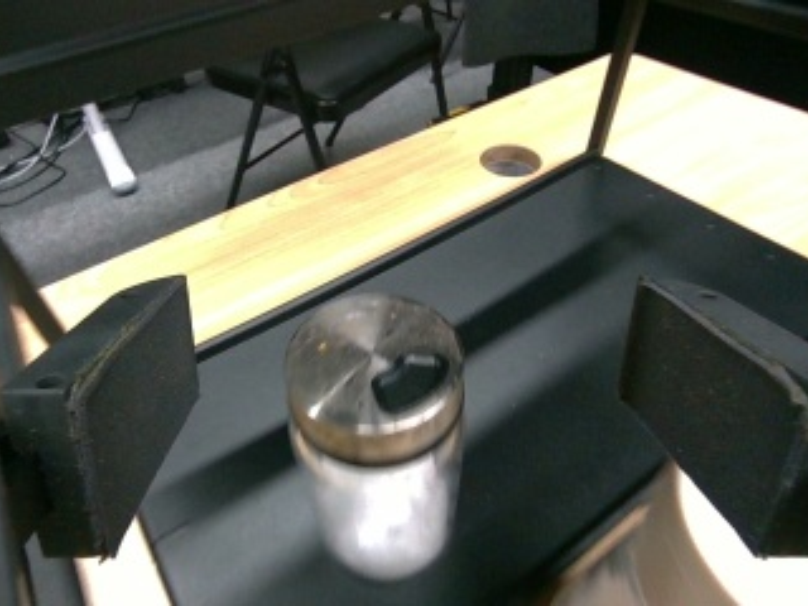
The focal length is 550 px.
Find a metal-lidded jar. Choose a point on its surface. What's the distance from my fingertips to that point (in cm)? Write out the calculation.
Where the fingertips would meet: pixel (413, 339), depth: about 11.4 cm
Metal-lidded jar: pixel (374, 354), depth: about 15.6 cm
Forward = object depth - fingertip depth = 15.6 - 11.4 = 4.2 cm
Right of the fingertips: about -0.7 cm
Down from the fingertips: about 0.7 cm
Total distance = sqrt(forward^2 + right^2 + down^2) = sqrt(4.2^2 + (-0.7)^2 + 0.7^2) = 4.3 cm
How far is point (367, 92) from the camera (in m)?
1.190
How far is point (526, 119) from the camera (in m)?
0.462
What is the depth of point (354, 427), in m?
0.144
